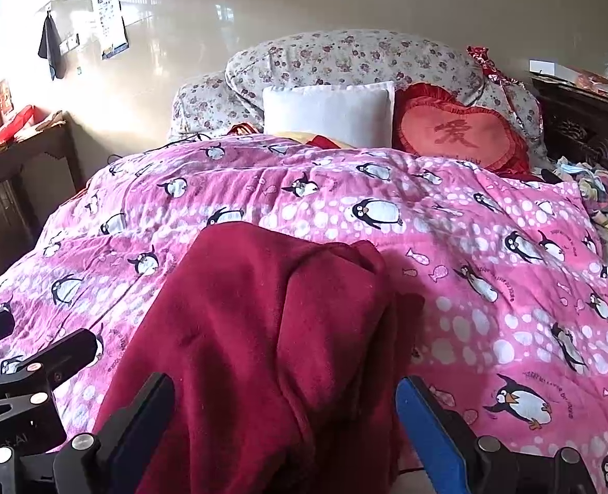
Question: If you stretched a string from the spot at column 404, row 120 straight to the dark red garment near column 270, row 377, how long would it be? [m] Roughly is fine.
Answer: About 0.90 metres apart.

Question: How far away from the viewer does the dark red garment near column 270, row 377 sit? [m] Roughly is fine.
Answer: Close to 0.16 metres.

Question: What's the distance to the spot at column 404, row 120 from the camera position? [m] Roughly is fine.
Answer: It's about 0.87 metres away.

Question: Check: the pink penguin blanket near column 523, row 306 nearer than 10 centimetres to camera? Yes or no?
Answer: No.

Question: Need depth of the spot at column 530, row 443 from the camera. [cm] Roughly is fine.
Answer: Roughly 14 centimetres from the viewpoint.

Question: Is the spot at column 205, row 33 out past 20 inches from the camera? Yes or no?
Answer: Yes.

